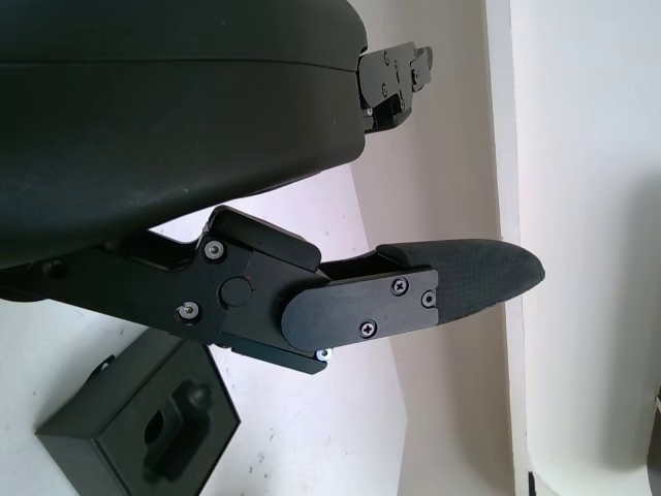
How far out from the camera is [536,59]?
55.7 centimetres

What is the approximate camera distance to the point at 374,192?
2.292 feet

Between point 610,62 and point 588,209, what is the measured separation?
0.209 metres

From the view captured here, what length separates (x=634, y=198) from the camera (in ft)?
1.964

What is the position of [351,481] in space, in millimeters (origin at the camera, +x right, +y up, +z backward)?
(30, -332, -565)

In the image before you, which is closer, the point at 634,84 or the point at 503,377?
the point at 634,84

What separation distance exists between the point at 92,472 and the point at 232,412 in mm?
95

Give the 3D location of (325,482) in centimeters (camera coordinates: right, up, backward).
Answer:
(-0.5, -28.4, -48.2)

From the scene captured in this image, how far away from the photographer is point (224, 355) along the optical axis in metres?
0.321

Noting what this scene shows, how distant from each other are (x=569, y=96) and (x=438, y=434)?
733mm

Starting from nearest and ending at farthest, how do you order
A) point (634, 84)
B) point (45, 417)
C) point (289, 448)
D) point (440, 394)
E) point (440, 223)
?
point (45, 417), point (289, 448), point (634, 84), point (440, 223), point (440, 394)

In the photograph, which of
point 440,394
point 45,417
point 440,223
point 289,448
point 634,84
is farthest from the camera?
point 440,394

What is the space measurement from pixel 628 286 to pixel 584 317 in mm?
86

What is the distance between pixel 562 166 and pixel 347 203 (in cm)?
33.0

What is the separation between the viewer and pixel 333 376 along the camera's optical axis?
0.530m

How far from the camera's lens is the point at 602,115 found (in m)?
0.564

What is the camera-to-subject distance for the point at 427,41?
1.895 feet

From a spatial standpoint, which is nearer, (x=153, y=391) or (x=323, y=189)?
(x=153, y=391)

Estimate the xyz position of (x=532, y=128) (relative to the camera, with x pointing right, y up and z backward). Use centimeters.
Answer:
(29.9, 17.2, -59.5)

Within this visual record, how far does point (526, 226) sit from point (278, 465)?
51.9 centimetres

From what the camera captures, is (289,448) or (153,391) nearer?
(153,391)

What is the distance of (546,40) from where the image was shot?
54.4 cm

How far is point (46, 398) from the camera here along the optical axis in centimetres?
18.4
